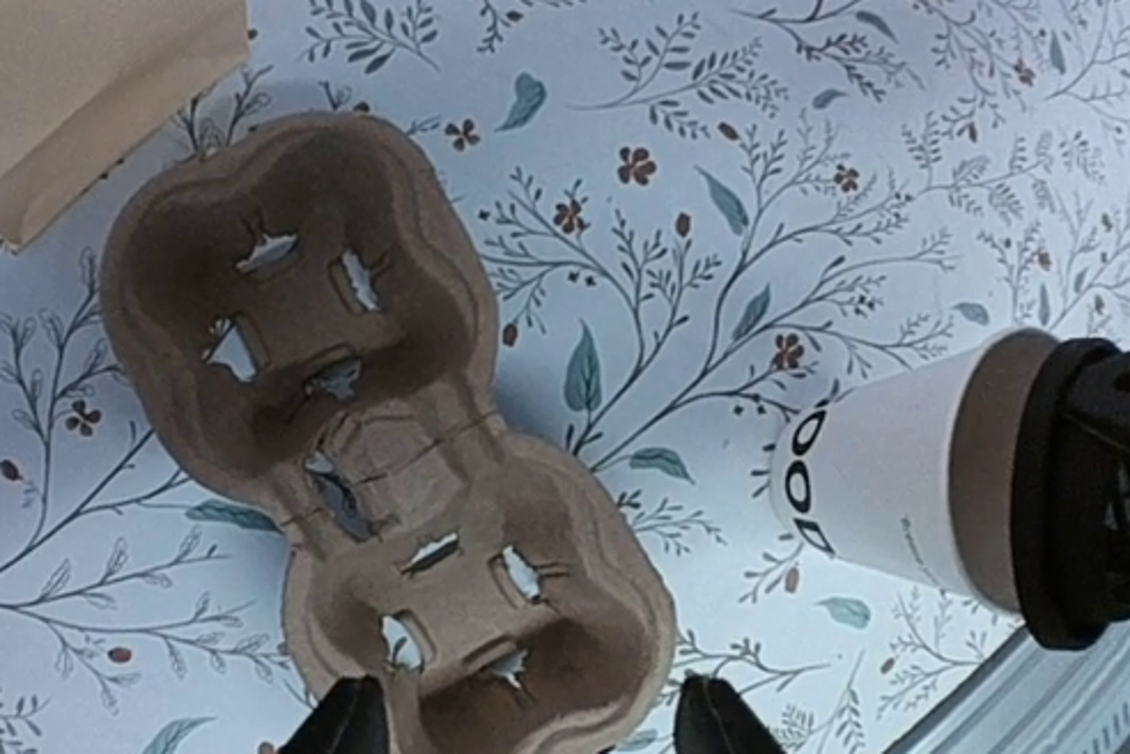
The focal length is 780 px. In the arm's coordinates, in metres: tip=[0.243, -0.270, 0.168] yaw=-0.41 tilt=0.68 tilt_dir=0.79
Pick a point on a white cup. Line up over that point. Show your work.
White cup: at (892, 476)
Spot straight below the gripper: (395, 562)
Gap right in the image ≈ 0.134 m
Gap up in the image ≈ 0.027 m
Image right, in the arm's axes = (cos(yaw), sin(yaw)) = (cos(-0.41), sin(-0.41)) = (0.917, -0.399)
Image up, in the arm's axes = (-sin(yaw), cos(yaw)) = (0.399, 0.917)
Move = gap right × image right + gap up × image up = 0.134 × (0.917, -0.399) + 0.027 × (0.399, 0.917) = (0.134, -0.029) m
Target = tip + move = (0.243, -0.270) + (0.134, -0.029) = (0.377, -0.299) m
Length of the move = √(0.134² + (-0.029)²) = 0.137 m
Lined up to begin with (within 0.02 m)? 0.137 ≥ 0.02, so no
